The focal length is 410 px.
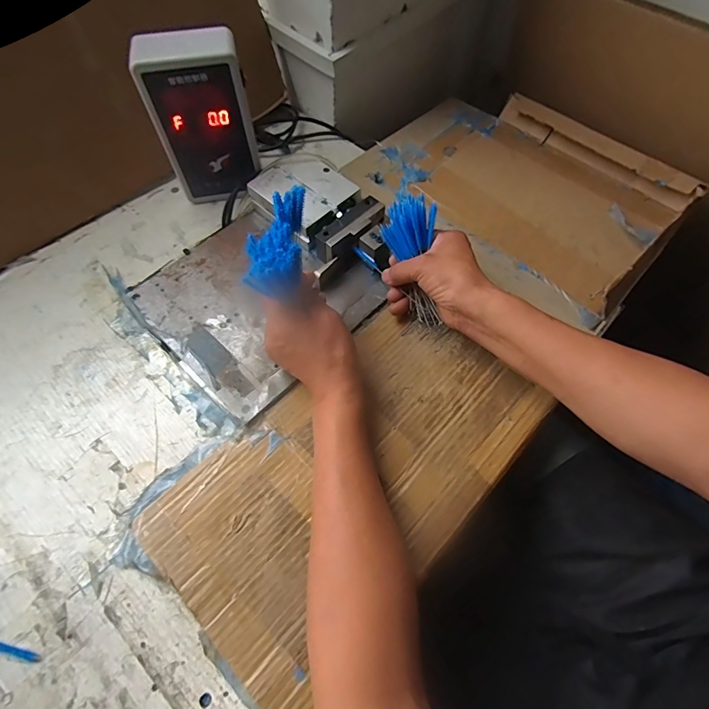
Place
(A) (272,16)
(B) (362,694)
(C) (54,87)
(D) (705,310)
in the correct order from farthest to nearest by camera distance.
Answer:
(D) (705,310)
(A) (272,16)
(C) (54,87)
(B) (362,694)

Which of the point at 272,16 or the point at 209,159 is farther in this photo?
the point at 272,16

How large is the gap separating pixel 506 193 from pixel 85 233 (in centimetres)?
58.3

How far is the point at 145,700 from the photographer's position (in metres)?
0.31

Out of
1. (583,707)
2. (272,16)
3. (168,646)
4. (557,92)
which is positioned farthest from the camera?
(557,92)

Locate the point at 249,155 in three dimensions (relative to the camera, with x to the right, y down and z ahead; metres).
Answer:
(-0.136, -0.257, 0.528)

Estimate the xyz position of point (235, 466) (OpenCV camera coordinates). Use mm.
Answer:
(-115, 108, 395)

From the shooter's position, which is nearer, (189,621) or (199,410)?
(189,621)

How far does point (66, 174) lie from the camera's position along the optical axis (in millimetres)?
534

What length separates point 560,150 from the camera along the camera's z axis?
0.64m

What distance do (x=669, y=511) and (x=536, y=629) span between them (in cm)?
19.1

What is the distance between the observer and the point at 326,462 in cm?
34.5

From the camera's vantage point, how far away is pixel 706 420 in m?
0.30

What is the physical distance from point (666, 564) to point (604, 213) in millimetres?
438

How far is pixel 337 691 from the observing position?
261mm

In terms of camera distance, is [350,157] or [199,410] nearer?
[199,410]

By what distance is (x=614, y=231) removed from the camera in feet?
1.79

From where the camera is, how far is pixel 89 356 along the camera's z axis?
0.46m

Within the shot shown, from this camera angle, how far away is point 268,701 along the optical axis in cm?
31.2

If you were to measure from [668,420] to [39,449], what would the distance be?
567 mm

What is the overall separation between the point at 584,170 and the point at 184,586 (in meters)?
0.74

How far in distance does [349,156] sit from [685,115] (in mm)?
479

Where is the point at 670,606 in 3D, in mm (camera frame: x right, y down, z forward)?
(305, 244, 394)
